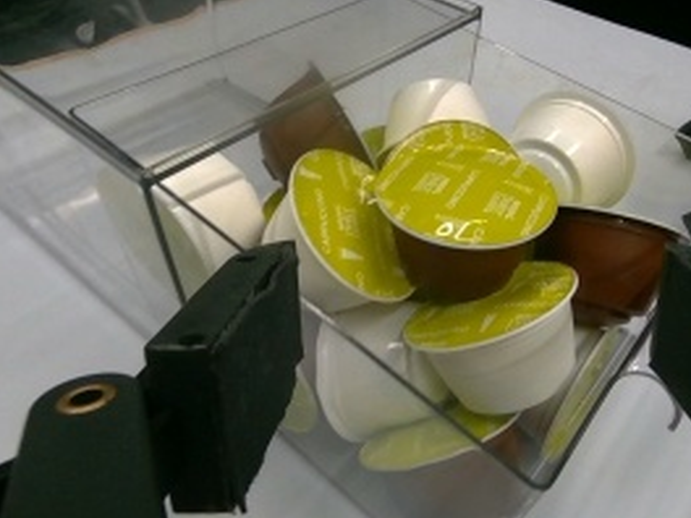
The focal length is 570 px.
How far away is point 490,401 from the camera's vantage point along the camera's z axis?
0.528 ft

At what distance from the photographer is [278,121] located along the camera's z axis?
0.667ft

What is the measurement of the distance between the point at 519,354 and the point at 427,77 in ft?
0.43

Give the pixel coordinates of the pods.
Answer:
(461,197)

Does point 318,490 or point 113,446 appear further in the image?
point 318,490

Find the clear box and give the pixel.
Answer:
(260, 79)

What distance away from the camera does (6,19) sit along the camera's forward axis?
303 mm

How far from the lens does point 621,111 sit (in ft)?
0.64

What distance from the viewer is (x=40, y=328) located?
262 mm

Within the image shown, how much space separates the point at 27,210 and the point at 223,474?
0.25 meters

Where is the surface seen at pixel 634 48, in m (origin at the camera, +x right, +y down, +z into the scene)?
(0.262, -0.191, 0.479)

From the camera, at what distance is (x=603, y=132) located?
0.652 ft

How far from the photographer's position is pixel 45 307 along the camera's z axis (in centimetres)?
27.0

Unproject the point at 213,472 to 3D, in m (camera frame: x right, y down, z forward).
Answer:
(-0.016, 0.027, 0.074)

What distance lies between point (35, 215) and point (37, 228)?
1.1cm

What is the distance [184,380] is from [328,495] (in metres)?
0.17

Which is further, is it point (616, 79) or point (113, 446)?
point (616, 79)

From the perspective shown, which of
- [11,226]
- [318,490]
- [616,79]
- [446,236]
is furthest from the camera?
[616,79]

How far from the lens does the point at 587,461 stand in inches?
9.04
